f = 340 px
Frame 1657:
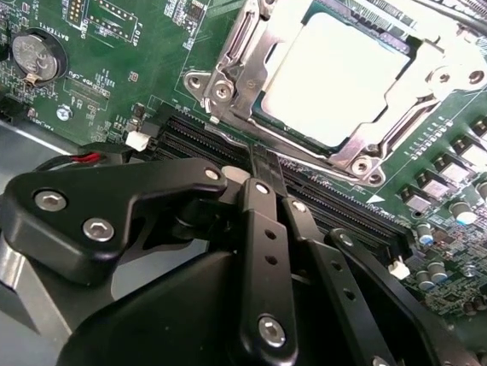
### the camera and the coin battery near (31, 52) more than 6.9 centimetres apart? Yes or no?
yes

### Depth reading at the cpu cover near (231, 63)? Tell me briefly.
Roughly 13.2 centimetres from the viewpoint.

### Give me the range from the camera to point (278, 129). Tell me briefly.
Around 14.8 centimetres.

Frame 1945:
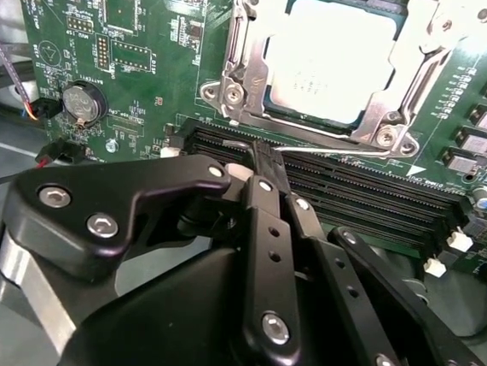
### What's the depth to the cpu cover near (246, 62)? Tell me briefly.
I'd say 14.2 centimetres.

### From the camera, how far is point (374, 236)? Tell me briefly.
18.6 centimetres from the camera.

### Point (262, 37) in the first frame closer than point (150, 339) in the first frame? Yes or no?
no

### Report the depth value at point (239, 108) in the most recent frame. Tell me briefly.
15.6 centimetres.

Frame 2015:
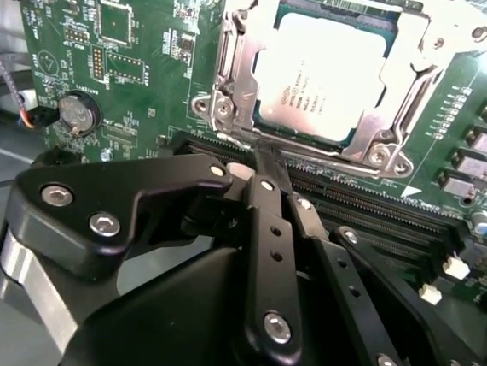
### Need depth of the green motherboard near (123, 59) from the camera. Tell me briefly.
About 15.7 centimetres from the camera.

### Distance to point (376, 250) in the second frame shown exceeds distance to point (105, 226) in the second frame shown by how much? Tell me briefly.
It's 12.0 centimetres farther away.

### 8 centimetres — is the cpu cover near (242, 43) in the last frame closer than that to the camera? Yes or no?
no

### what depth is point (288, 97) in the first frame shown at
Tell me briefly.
13.5 centimetres.

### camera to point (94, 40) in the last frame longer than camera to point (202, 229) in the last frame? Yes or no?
yes

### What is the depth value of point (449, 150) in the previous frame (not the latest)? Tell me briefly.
About 15.0 centimetres.

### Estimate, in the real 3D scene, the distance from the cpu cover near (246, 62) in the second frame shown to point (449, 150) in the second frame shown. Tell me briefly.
Around 9.6 centimetres, point to point.

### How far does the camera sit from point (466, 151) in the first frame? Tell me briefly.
14.0 centimetres or so.

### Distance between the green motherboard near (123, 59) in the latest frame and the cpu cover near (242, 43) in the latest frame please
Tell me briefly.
It comes to 6.1 centimetres.

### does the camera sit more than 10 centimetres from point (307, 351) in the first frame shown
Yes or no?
no

